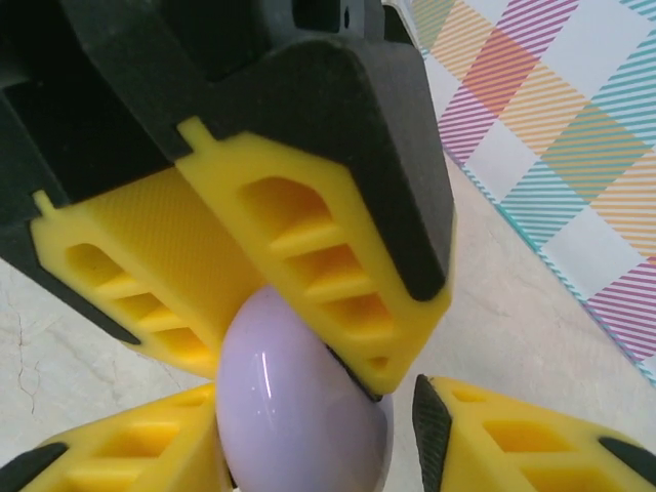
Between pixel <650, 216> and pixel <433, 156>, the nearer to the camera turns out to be pixel <433, 156>.
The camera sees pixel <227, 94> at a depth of 1.6 in.
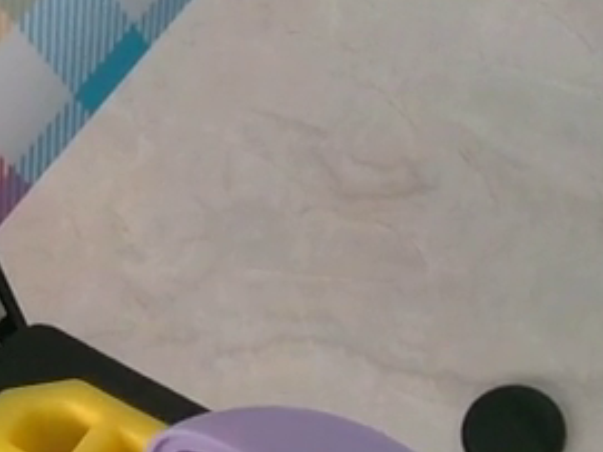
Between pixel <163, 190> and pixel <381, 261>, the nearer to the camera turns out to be pixel <381, 261>.
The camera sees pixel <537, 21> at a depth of 23.9 in.
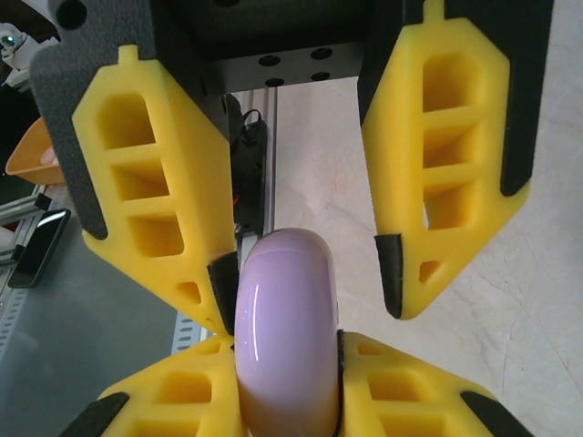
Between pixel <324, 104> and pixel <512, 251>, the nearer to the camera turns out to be pixel <512, 251>.
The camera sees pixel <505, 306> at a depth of 12.2 in.
